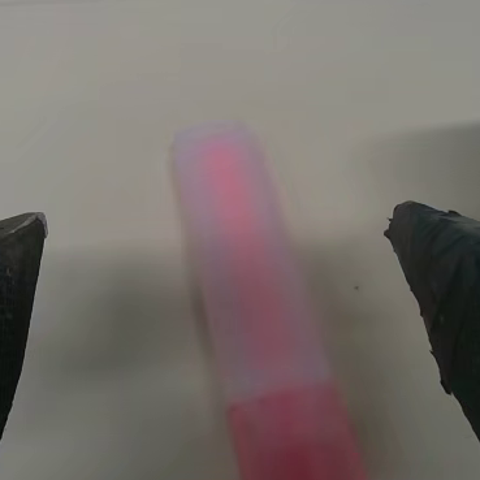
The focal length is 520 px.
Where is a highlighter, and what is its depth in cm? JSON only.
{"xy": [264, 389], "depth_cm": 11.8}
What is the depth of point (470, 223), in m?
0.085
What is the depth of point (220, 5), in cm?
20.2
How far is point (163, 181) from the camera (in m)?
0.162
